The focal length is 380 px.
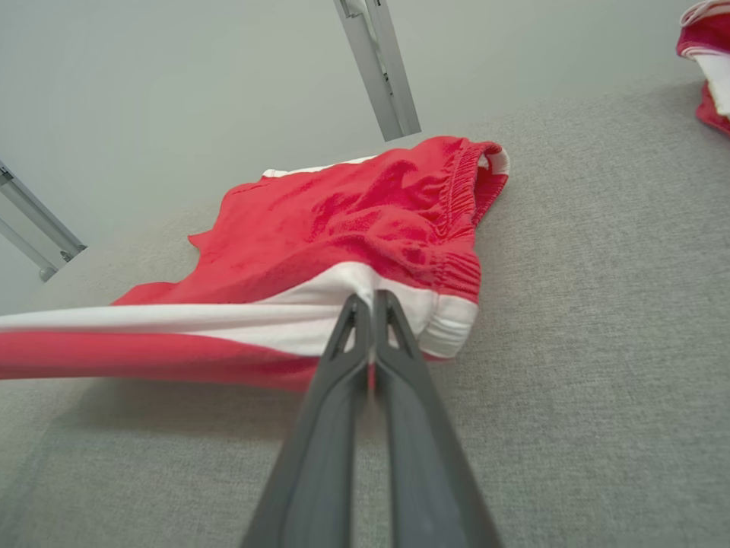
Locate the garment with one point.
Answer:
[342, 227]

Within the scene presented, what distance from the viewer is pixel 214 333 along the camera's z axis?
0.469 ft

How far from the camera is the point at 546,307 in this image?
7.32 inches

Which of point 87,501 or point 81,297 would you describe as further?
point 81,297

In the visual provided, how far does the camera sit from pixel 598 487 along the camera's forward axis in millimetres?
132

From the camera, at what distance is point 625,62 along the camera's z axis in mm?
572

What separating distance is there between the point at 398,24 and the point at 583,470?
0.657 m

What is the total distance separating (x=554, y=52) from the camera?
582 mm

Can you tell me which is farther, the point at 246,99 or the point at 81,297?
the point at 246,99

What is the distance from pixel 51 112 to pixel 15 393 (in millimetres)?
797

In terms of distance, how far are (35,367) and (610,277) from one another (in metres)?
0.288

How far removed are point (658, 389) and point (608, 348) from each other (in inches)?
0.90

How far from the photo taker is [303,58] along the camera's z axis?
0.658 meters

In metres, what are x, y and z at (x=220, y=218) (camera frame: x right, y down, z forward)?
(-0.144, -0.055, 0.368)

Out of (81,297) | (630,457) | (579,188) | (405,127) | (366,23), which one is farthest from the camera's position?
(405,127)

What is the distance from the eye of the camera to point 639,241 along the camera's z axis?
0.193 meters

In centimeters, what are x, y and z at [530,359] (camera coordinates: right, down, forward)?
(7.5, 3.9, 17.1)

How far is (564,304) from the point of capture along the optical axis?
7.20 inches
